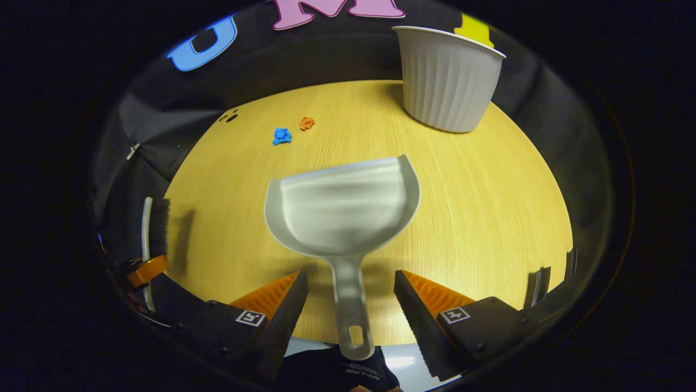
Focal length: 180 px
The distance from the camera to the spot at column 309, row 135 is 33 centimetres.
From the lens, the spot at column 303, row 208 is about 24 centimetres away.
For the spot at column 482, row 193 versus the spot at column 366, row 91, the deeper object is the spot at column 366, row 91.
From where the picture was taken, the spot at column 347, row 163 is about 28 centimetres away.
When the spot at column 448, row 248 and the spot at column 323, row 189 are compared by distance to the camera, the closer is the spot at column 448, row 248.
